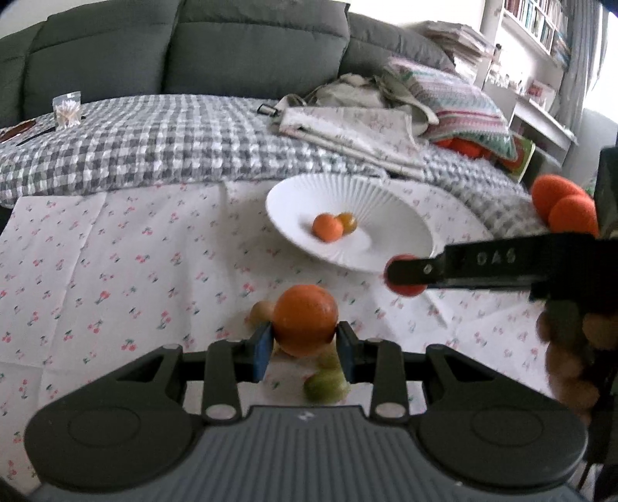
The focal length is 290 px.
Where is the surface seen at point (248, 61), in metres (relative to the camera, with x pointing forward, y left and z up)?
(0.737, 0.177, 0.621)

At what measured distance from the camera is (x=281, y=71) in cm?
77.2

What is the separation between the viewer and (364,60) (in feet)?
2.780

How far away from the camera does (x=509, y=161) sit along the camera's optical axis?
71.9cm

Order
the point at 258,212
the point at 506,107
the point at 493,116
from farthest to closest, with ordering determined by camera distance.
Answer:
the point at 506,107 > the point at 493,116 > the point at 258,212

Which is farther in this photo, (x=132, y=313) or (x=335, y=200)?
(x=335, y=200)

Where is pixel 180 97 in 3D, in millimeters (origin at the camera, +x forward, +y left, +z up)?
(684, 362, 470)

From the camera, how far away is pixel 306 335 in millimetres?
139

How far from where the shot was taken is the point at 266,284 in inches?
11.55

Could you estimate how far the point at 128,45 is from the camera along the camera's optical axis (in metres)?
0.601

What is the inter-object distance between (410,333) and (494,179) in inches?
25.68

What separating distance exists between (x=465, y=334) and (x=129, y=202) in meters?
0.477

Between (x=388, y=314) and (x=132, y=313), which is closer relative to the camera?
(x=132, y=313)

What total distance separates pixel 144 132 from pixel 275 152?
0.771 feet

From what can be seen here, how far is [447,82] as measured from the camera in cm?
66.0

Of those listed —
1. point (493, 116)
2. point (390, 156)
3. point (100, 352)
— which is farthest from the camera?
point (493, 116)

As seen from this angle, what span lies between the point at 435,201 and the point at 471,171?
0.890 feet

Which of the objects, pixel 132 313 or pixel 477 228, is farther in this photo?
pixel 477 228

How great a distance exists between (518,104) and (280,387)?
1.666 m

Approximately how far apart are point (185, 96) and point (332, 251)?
707 millimetres

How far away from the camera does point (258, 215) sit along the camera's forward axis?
1.244 ft

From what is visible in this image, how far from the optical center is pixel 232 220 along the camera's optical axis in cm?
36.1

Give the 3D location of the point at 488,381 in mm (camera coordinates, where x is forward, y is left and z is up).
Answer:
(64, -52, -35)
